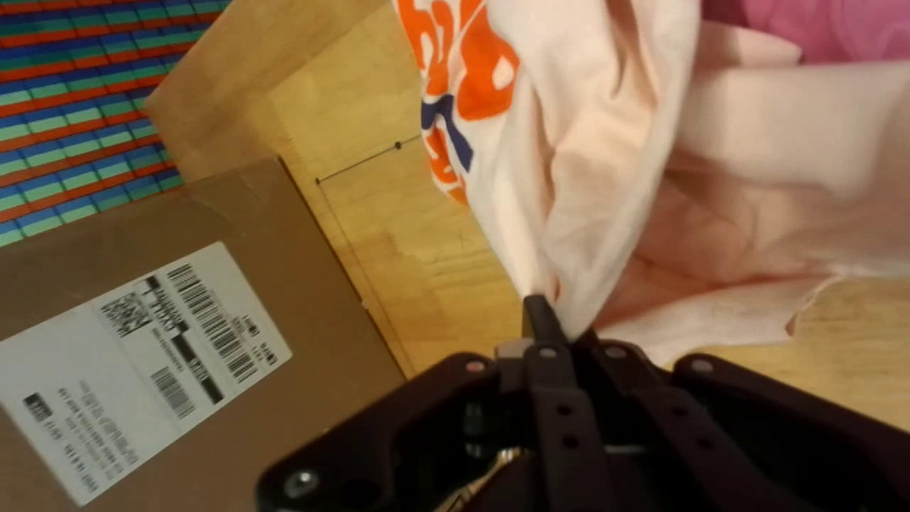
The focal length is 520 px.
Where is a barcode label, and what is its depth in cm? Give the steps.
Pixel: (175, 395)
Edge pixels: (158, 371), (188, 414)
Size in the image = √((188 − 158)² + (414 − 371)²) = 52 px
Physical size ≈ 3.4 cm
Depth = focal length × physical size ÷ size in the image = 520 × 3.4 ÷ 52 = 34.0 cm
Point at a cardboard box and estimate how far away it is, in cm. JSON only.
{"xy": [242, 208], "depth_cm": 41.1}
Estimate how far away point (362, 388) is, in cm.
44.3
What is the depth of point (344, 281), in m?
0.459
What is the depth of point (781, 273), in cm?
19.3
